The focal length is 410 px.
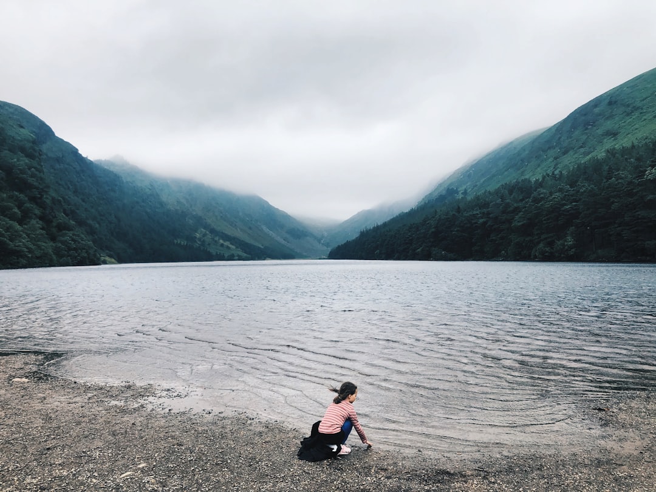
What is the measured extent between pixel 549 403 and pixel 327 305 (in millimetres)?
35907

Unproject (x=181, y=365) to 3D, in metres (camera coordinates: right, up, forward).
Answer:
(-8.21, -6.71, 23.16)

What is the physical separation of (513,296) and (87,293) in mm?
66927

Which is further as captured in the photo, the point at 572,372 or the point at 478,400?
the point at 572,372

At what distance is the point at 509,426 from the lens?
1378cm

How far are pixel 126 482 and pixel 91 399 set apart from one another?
873 cm

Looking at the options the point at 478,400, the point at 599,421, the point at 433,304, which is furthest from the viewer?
the point at 433,304

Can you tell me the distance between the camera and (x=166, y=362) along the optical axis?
24.0 m

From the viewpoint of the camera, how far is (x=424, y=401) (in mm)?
16453

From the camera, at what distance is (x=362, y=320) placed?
37.8 m

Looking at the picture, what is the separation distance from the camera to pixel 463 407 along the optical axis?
51.3 ft

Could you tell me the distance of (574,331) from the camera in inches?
1163

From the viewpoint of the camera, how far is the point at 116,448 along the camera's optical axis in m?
12.1

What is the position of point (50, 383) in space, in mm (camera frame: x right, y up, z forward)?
(-13159, -6515, 19500)

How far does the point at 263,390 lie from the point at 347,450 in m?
7.71

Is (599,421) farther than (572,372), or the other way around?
(572,372)

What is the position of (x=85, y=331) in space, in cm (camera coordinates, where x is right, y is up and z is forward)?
(-2002, -711, 3406)

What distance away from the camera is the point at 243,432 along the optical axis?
44.5 ft

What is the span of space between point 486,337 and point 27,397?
26030 mm

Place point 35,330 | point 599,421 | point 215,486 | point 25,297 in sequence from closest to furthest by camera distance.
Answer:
point 215,486, point 599,421, point 35,330, point 25,297

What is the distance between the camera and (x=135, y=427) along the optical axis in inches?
547

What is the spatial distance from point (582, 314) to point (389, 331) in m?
18.6

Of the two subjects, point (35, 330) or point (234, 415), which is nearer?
point (234, 415)
